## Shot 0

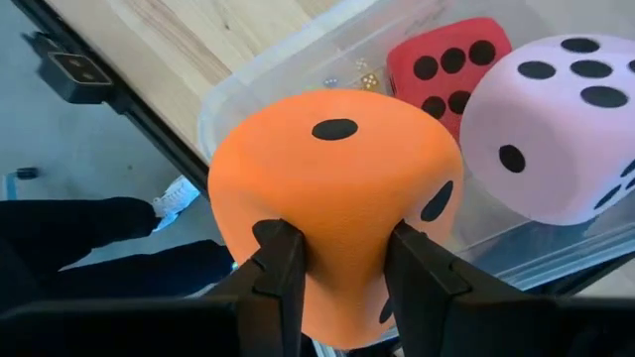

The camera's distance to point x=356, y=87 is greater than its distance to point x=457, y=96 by 9.2 cm.
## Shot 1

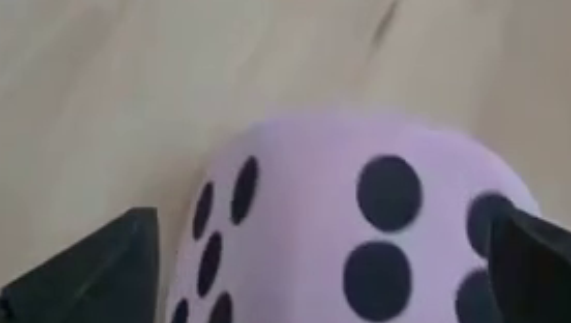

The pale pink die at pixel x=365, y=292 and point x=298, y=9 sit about 12.9 cm from each other.
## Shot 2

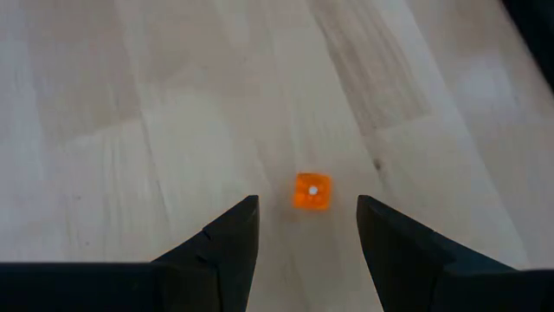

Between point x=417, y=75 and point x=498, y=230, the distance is 9.1 cm.
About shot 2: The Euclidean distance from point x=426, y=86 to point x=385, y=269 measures 11.5 cm.
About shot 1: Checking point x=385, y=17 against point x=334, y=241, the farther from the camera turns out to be point x=385, y=17.
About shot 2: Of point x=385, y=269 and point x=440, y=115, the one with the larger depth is point x=440, y=115.
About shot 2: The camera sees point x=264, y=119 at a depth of 14.9 cm.
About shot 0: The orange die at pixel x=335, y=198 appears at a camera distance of 9.2 cm.
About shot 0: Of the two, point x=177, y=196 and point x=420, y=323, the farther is point x=177, y=196.
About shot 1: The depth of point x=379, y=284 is 14.7 cm.
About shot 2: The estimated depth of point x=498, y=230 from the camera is 13.9 cm.
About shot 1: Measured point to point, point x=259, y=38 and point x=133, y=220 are 14.5 cm apart.
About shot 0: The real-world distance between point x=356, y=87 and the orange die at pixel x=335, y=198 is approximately 25.0 cm.
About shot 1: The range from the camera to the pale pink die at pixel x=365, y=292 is 14.5 cm.
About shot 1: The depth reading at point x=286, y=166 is 15.3 cm.
